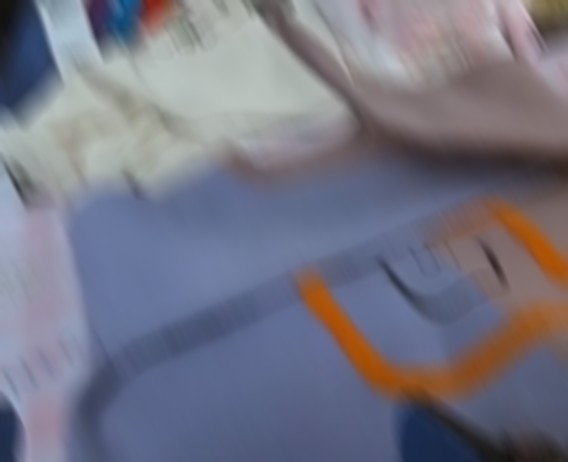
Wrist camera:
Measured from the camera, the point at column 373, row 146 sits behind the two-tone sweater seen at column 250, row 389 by 18.4 cm.
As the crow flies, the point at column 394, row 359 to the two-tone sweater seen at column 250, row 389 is 6.4 cm.
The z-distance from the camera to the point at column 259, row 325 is 29.2 cm.
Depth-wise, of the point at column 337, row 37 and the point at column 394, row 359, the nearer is the point at column 394, row 359.
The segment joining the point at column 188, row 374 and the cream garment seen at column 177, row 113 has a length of 29.0 cm.
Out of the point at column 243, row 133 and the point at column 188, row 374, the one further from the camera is the point at column 243, row 133.
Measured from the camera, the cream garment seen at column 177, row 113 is 50.5 cm away.
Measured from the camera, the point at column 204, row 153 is 48.9 cm away.
